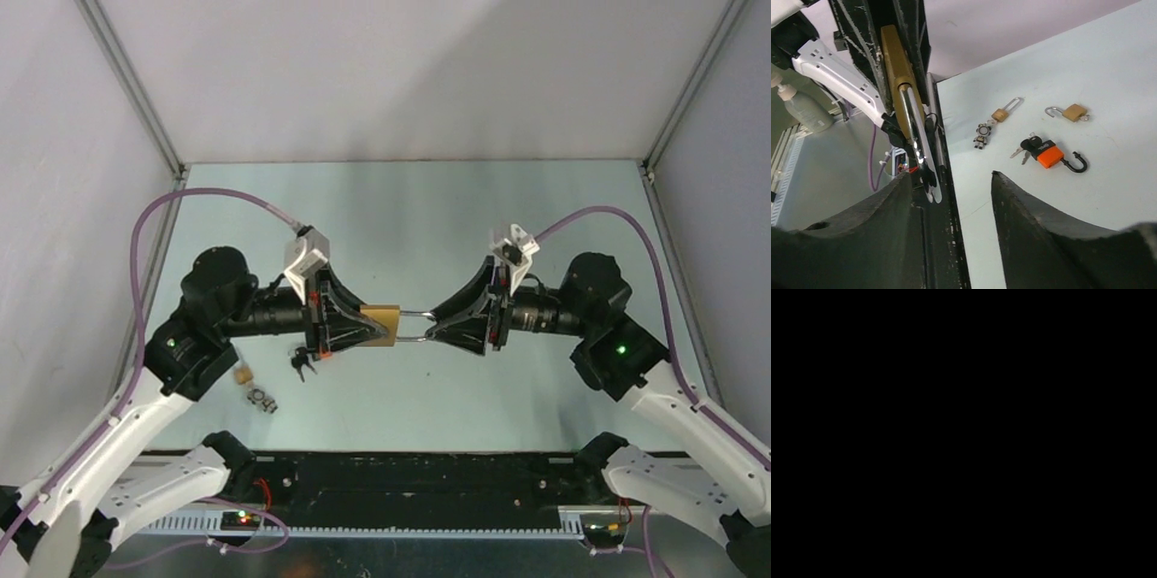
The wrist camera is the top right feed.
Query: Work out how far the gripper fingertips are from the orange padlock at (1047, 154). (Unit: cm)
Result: 36.6
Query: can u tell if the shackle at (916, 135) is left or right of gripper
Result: left
